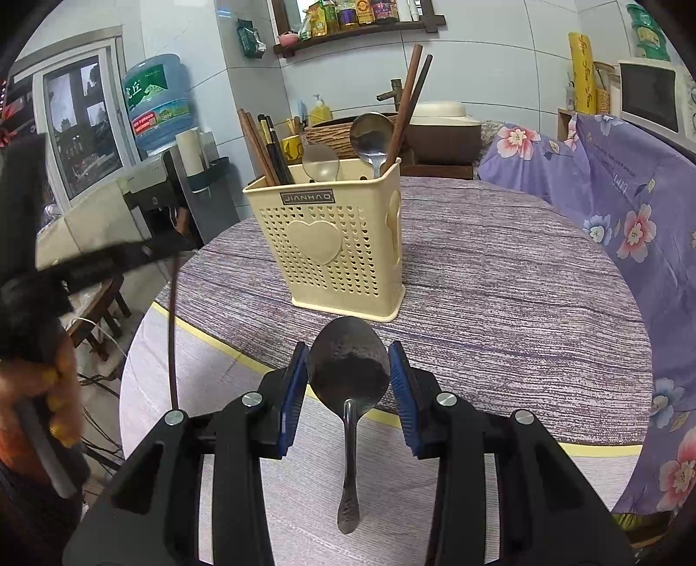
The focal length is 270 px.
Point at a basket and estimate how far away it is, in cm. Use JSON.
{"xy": [332, 236], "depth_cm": 23.0}
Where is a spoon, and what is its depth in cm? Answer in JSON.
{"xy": [370, 130], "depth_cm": 20.4}
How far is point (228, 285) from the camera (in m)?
0.391
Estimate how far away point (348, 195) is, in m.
0.197
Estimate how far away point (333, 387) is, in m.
0.109
